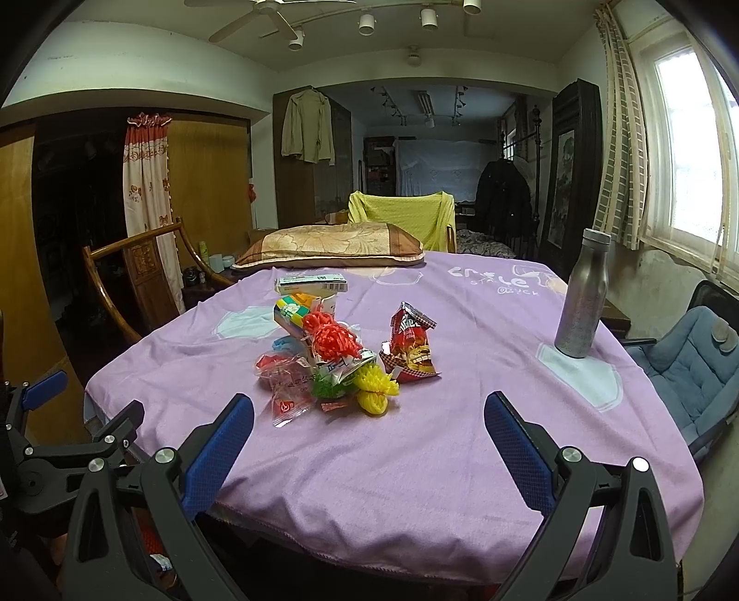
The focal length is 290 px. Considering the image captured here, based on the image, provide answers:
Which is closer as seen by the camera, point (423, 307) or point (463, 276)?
point (423, 307)

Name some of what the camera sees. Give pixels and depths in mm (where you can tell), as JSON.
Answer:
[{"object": "flat box", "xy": [311, 282], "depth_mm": 415}, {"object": "blue cushioned chair", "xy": [692, 369]}, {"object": "pillow", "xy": [328, 247], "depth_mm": 841}, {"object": "red snack bag", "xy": [410, 352], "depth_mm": 368}, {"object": "steel bottle", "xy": [581, 296], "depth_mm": 354}, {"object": "purple-clothed table", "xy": [416, 462], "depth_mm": 238}]

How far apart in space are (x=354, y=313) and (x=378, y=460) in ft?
1.121

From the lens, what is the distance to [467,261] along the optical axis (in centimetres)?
87.1

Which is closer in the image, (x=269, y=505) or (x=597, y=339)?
(x=269, y=505)

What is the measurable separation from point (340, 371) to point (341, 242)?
628mm

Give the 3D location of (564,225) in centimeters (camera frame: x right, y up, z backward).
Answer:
(132.2, 61.7, -154.8)

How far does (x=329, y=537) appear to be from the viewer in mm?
174

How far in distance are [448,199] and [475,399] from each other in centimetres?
131.3

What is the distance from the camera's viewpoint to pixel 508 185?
6.955ft

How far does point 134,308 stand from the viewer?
88.9 cm

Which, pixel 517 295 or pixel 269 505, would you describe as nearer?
pixel 269 505

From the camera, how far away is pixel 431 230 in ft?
4.806

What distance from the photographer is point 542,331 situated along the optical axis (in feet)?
1.503

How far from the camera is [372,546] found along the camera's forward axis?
0.165 m

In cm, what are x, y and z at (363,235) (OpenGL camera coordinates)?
(-2.6, 24.8, -86.1)

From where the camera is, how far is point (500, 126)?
3587mm

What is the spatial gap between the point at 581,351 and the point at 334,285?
416 mm
